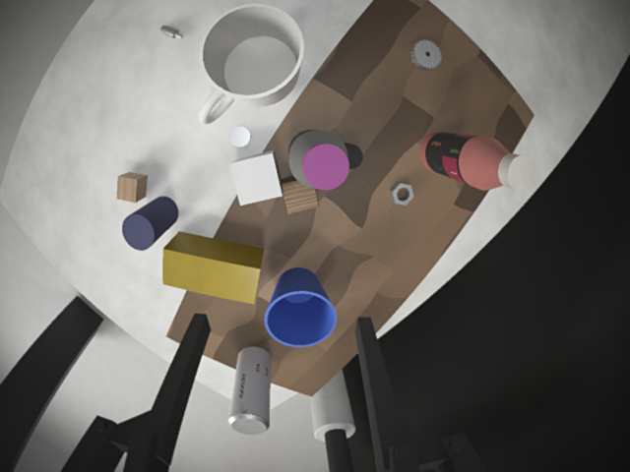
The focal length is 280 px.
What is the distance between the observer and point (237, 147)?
306mm

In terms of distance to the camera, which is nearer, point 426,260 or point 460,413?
point 426,260

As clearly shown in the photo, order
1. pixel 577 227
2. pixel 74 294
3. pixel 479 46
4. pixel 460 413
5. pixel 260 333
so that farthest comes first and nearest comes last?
pixel 74 294
pixel 577 227
pixel 460 413
pixel 260 333
pixel 479 46

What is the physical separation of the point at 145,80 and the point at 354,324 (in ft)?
1.447

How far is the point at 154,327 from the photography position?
388 mm

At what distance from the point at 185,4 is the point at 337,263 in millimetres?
385

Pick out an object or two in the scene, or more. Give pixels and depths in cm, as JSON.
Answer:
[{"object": "cap", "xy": [353, 155], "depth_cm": 29.5}, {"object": "coin", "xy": [239, 136], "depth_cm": 29.9}, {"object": "mug", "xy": [250, 58], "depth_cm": 26.6}, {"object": "block", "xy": [257, 177], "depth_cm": 27.6}, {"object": "cup", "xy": [299, 310], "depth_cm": 37.1}, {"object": "bottle", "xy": [319, 159], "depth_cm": 17.5}]

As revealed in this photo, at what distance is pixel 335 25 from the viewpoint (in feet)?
0.857

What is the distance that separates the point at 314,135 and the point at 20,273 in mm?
1833

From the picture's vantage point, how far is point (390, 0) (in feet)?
0.818

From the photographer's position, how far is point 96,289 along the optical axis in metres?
0.354

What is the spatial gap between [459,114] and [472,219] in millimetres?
152

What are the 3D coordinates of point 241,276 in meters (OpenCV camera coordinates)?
(-0.081, 0.045, 0.303)

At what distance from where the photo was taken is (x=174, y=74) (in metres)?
0.264

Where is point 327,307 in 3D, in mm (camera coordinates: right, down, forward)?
(15, 86, 334)

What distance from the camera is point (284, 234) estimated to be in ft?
1.143

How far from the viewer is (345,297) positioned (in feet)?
1.284

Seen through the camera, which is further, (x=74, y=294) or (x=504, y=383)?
(x=74, y=294)
